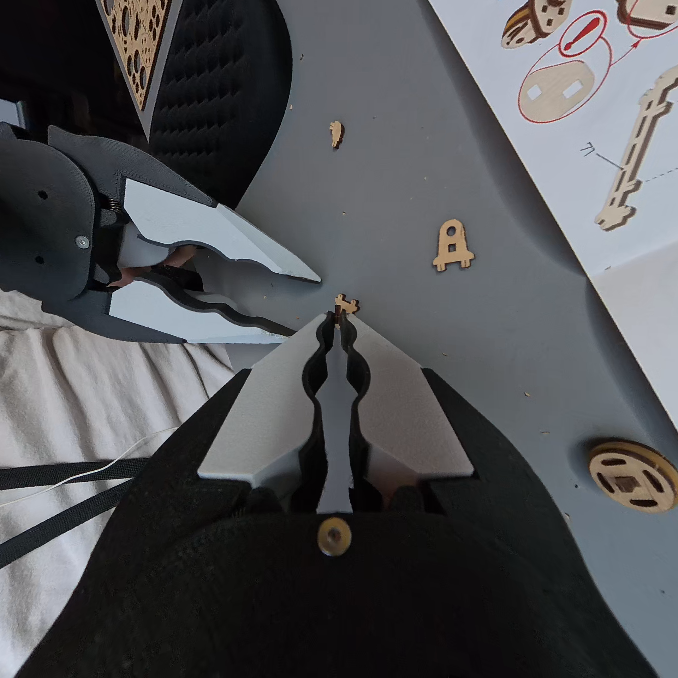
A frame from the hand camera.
Q: Hey, which is nearer the camera, the cut-out wooden sheet located at (x=139, y=47) or the round wooden wheel located at (x=632, y=480)?
A: round wooden wheel
Q: Can you tell if the spot at pixel (x=555, y=448) is more than 300 mm away from the camera?
A: No.
Q: What depth would a depth sensor at the camera report for the spot at pixel (x=321, y=84)? Answer in mm.
A: 154
Q: Checking: how far is the cut-out wooden sheet located at (x=139, y=47) from the open instruction booklet located at (x=587, y=147)? Answer in mm.
A: 406
